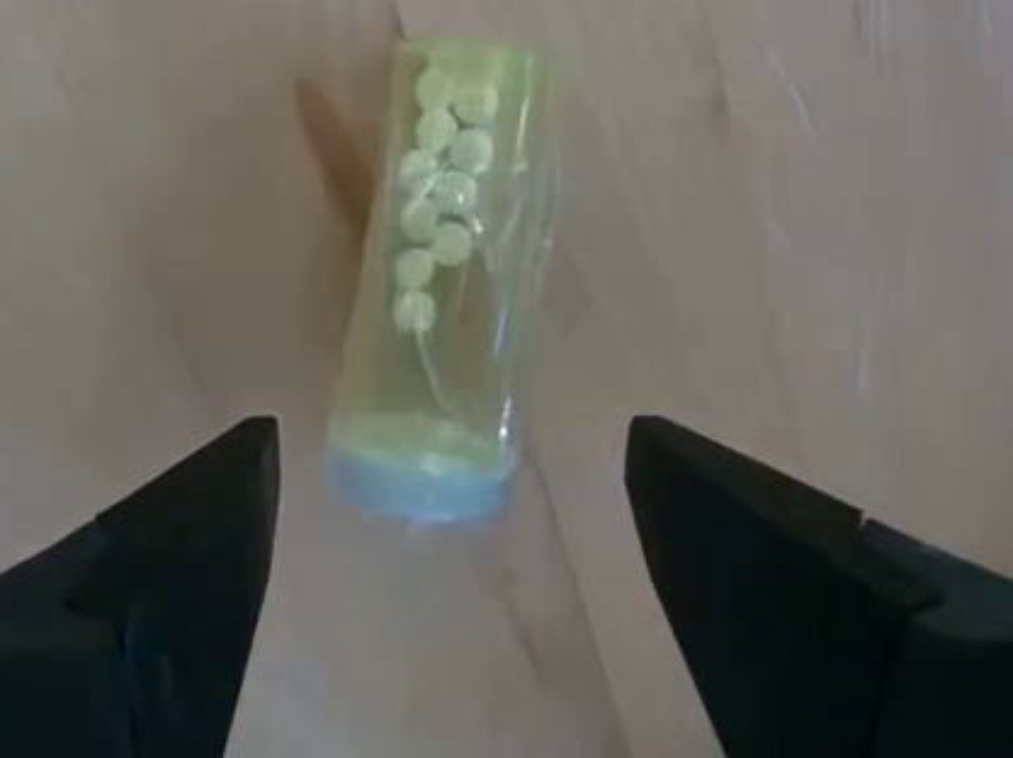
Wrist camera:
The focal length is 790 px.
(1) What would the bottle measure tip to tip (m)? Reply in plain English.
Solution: Around 0.069 m, longest side.
